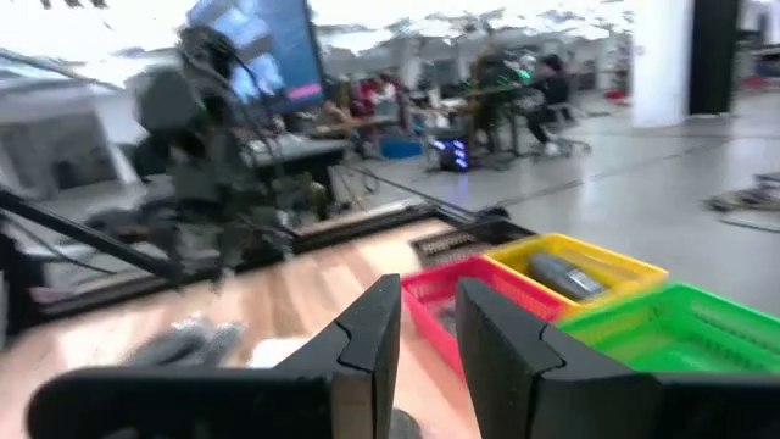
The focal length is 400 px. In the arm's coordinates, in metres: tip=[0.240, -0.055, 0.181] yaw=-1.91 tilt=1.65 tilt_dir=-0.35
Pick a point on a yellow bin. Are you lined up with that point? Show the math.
Yellow bin: pixel (624, 273)
Spot straight below the gripper: below the image
Offset right in the image ≈ 0.211 m
Offset up in the image ≈ 0.283 m
Image right, in the arm's axes = (cos(yaw), sin(yaw)) = (cos(-1.91), sin(-1.91)) = (-0.333, -0.943)
Image up, in the arm's axes = (-sin(yaw), cos(yaw)) = (0.943, -0.333)
Move = offset right × image right + offset up × image up = 0.211 × (-0.333, -0.943) + 0.283 × (0.943, -0.333) = (0.197, -0.293) m
Target = tip + move = (0.240, -0.055) + (0.197, -0.293) = (0.437, -0.348) m
Distance to move = √(0.197² + (-0.293)²) = 0.353 m
Lined up (within 0.02 m)? 0.353 ≥ 0.02, so no
